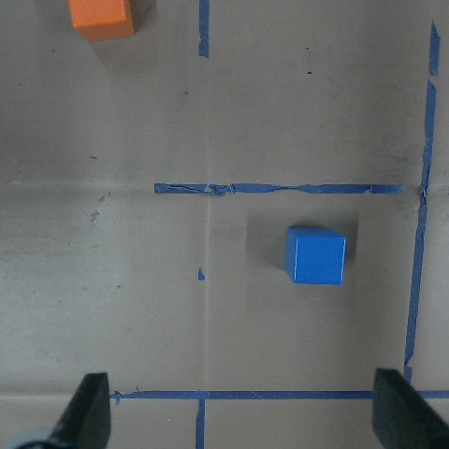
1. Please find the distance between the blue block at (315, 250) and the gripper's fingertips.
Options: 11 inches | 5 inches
11 inches
